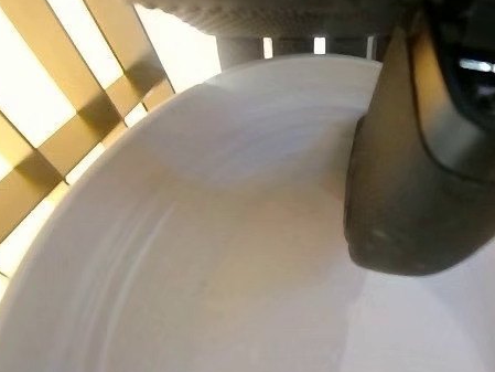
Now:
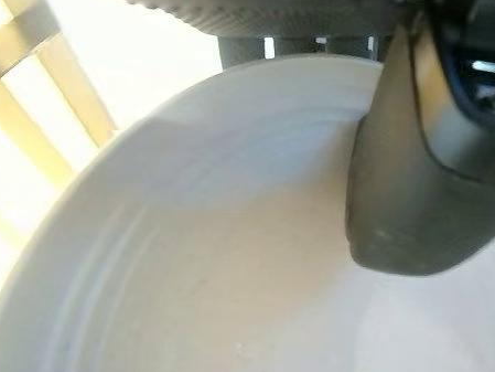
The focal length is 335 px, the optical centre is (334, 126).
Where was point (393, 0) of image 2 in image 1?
on the gripper
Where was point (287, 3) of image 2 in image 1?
on the gripper
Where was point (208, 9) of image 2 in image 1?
on the gripper
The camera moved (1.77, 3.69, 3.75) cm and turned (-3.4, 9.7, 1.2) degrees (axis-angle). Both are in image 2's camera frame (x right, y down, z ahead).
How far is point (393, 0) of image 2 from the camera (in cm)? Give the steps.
Match in image 1: it moves with the camera, so can't triangulate
Depth ≈ 6.2 cm
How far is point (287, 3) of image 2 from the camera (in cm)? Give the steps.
Match in image 1: it moves with the camera, so can't triangulate
Depth ≈ 6.5 cm
